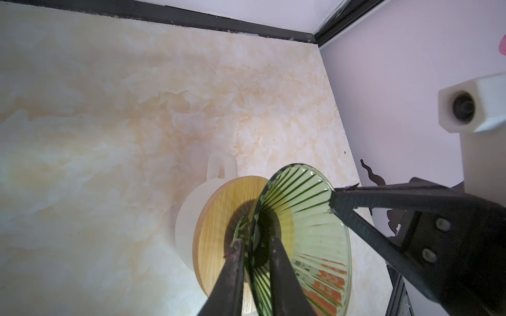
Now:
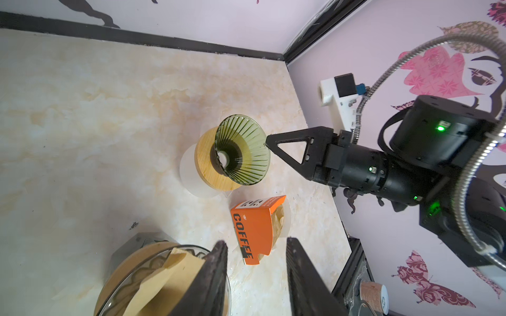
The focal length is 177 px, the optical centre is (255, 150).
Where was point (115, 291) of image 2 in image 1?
out of view
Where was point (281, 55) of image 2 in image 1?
[312, 36]
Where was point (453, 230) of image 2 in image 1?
moved
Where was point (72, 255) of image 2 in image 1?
out of view
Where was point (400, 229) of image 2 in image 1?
hidden
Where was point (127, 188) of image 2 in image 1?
[75, 289]
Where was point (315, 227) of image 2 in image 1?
[356, 269]
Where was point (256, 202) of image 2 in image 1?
hidden
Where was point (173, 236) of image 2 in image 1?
out of view
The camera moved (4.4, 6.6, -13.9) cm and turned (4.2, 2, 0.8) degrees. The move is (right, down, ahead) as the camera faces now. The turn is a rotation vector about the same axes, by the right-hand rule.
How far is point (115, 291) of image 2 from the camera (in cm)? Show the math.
Same point in image 1: out of view, so can't triangulate
Estimated depth ~ 12.5 cm
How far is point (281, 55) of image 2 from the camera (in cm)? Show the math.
Same point in image 1: (312, 36)
Lens distortion: small, but non-square pixels can throw off triangulation
Estimated depth ~ 68.7 cm
